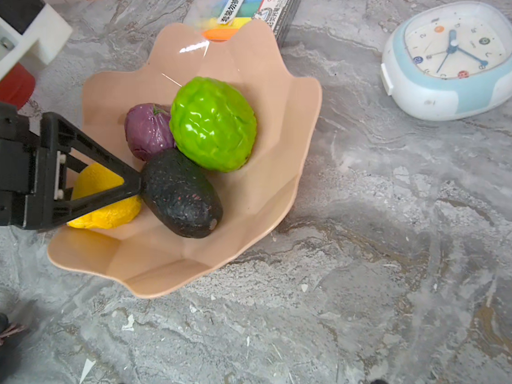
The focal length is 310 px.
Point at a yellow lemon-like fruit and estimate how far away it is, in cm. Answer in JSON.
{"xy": [97, 177], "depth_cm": 25.5}
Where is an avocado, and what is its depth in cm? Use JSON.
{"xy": [180, 195], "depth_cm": 23.9}
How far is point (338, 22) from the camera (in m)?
0.35
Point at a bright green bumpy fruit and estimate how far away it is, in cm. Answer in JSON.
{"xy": [214, 116], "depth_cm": 24.4}
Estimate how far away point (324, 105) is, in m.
0.31
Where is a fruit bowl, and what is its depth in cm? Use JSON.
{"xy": [140, 254], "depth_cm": 25.4}
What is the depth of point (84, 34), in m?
0.49
